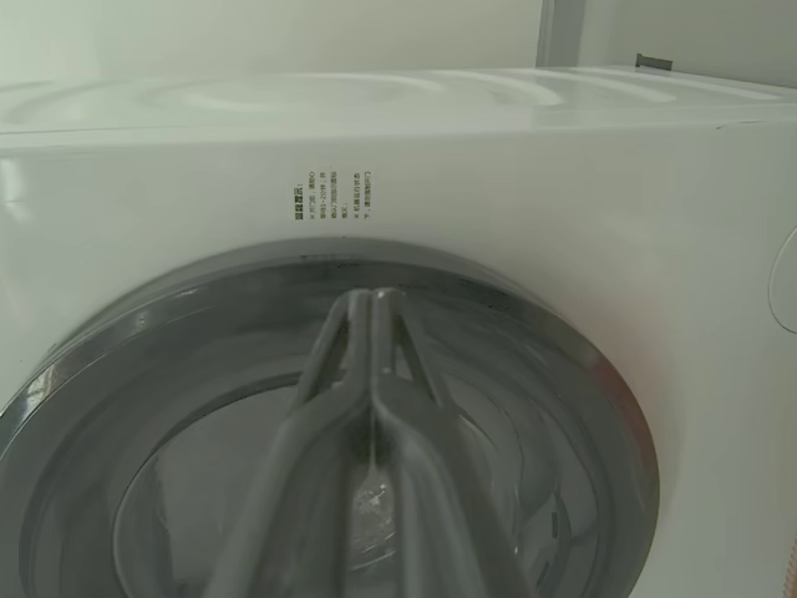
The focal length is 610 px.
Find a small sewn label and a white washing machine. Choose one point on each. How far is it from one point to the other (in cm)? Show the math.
Small sewn label: at (333, 193), depth ≈ 37.2 cm
White washing machine: at (24, 272), depth ≈ 36.1 cm
Difference across the image ≈ 19.0 cm
Depth difference = 37.2 - 36.1 = 1.1 cm
Distance = sqrt(difference across the image^2 + depth difference^2) = sqrt(19.0^2 + 1.1^2) = 19.0 cm
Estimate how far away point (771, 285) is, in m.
0.445
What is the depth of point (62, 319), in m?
0.374
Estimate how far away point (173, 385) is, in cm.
39.0
